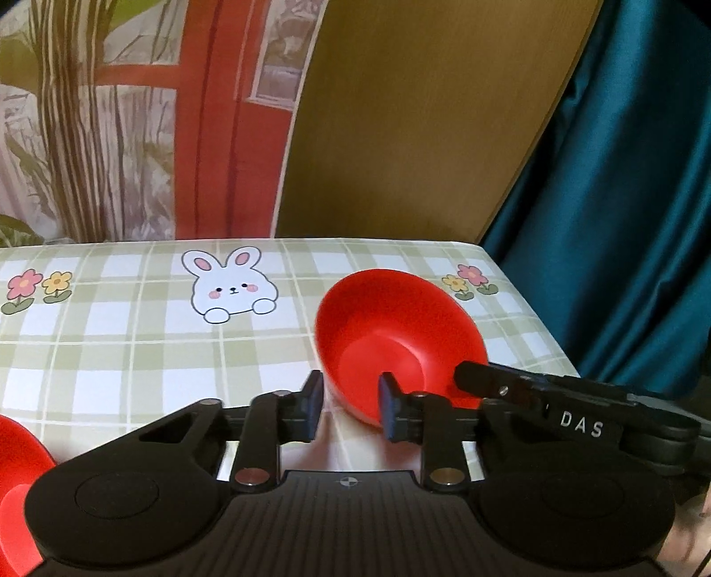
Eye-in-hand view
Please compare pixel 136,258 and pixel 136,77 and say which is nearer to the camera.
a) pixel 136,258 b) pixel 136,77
b) pixel 136,77
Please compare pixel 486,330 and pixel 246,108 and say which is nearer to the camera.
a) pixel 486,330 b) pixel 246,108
b) pixel 246,108
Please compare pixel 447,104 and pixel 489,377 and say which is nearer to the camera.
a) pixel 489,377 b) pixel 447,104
a) pixel 489,377
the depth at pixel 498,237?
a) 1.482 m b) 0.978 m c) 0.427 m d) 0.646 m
c) 0.427 m
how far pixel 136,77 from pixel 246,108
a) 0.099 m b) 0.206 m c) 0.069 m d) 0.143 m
a) 0.099 m
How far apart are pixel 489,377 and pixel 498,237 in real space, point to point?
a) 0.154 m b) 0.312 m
b) 0.312 m
